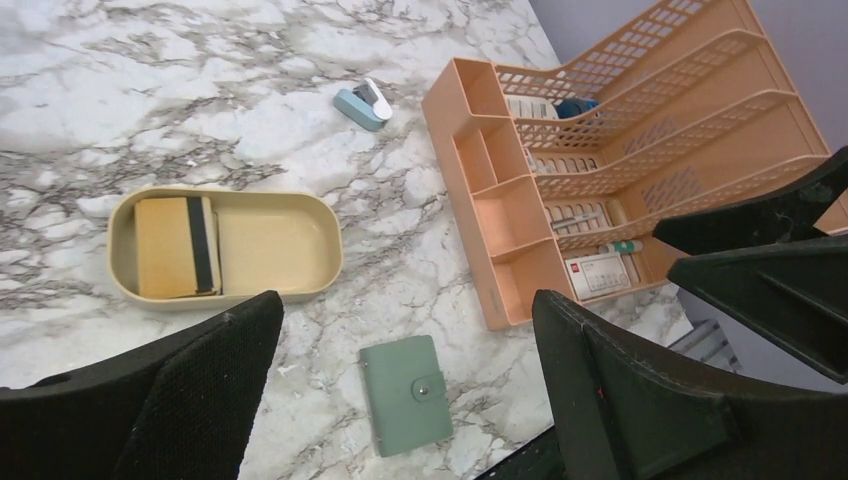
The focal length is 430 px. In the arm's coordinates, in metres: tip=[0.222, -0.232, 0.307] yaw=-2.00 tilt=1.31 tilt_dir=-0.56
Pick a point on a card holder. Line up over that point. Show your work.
Card holder: at (404, 379)
Where the gripper would land: (271, 382)
Error right in the picture: about 0.126 m
Error up in the picture: about 0.007 m
Picture right, in the arm's axes = (cos(yaw), sin(yaw)) = (cos(-2.00), sin(-2.00)) = (-0.416, -0.909)
Picture up, in the arm's axes = (-sin(yaw), cos(yaw)) = (0.909, -0.416)
Move = error right * picture right + error up * picture up = 0.126 * (-0.416, -0.909) + 0.007 * (0.909, -0.416) = (-0.046, -0.117) m
Target = tip + move = (0.222, -0.232) + (-0.046, -0.117) = (0.176, -0.349) m
Distance to move = sqrt((-0.046)^2 + (-0.117)^2) = 0.126 m
Lined up to begin with (within 0.02 m)? 0.126 >= 0.02, so no
